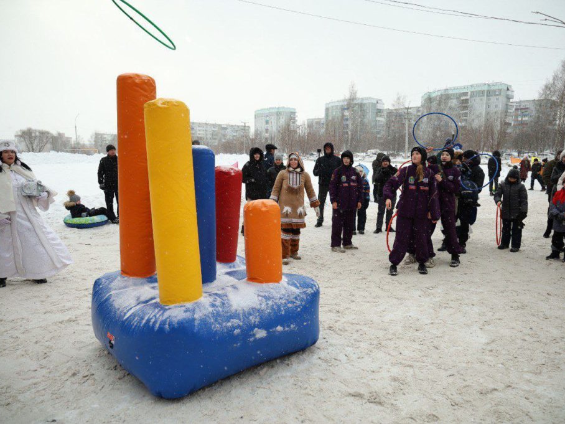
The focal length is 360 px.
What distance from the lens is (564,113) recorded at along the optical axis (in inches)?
1227

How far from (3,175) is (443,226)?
6568mm

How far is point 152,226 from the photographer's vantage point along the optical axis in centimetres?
313

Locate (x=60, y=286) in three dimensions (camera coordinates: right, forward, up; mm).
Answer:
(-3044, 5033, -1017)

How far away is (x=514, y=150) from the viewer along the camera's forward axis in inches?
2123

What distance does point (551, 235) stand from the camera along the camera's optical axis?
810 centimetres

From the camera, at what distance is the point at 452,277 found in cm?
529

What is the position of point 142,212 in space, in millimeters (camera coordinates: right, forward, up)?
(-1182, 3068, -5)

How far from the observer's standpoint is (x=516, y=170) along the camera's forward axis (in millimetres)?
6740

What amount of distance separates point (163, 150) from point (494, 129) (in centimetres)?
4817

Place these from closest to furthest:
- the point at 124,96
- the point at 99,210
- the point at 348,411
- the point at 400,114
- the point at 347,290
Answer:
the point at 348,411
the point at 124,96
the point at 347,290
the point at 99,210
the point at 400,114

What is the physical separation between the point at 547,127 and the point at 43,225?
182 feet

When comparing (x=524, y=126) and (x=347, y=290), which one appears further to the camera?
(x=524, y=126)

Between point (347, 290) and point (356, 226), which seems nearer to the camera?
point (347, 290)

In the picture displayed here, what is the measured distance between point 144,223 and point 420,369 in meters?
2.61

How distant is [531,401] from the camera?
2.48 meters

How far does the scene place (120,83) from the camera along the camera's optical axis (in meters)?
2.96

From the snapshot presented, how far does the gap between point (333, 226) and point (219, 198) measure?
395cm

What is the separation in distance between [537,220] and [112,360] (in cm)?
1071

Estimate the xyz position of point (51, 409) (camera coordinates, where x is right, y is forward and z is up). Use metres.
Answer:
(-1.59, 2.53, -1.36)

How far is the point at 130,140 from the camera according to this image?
2974 millimetres

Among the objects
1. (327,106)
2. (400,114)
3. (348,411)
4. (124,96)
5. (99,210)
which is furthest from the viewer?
(327,106)

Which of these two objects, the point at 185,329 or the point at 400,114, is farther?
the point at 400,114
